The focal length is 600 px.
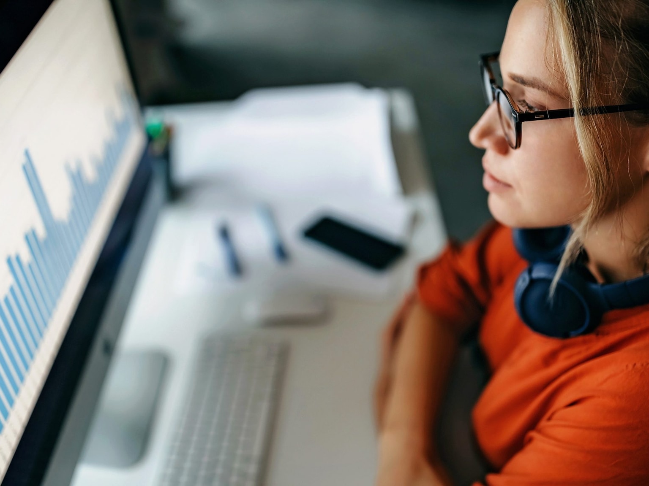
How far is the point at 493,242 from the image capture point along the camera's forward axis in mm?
943

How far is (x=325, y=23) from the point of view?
11.3 ft

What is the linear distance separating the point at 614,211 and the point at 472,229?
4.84 feet

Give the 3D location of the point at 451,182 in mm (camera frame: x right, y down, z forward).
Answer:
(490, -236, 2344)

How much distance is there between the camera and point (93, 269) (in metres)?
0.78

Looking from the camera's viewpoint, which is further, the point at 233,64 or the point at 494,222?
the point at 233,64

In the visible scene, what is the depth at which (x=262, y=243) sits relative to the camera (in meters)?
1.13

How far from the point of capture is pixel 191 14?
3.43 m

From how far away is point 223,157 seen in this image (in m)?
1.32

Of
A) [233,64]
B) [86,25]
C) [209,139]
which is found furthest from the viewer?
[233,64]

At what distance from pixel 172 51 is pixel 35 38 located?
106 inches

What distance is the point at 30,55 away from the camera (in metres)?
0.61

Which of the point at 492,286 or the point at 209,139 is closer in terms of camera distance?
the point at 492,286

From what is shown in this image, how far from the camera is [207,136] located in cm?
138

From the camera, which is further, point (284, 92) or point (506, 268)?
point (284, 92)

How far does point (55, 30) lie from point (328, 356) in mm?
572

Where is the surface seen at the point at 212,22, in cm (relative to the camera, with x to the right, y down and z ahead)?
(-63, -124, 340)

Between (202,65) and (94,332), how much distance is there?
2.57 metres

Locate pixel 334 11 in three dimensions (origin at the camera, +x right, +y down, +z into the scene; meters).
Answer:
(0.06, -1.36, 3.55)

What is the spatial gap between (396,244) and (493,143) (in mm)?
430

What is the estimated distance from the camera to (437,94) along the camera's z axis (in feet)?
9.33

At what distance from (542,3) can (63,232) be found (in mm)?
567

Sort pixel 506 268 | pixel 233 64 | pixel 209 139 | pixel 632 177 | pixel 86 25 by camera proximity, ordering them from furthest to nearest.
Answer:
1. pixel 233 64
2. pixel 209 139
3. pixel 506 268
4. pixel 86 25
5. pixel 632 177
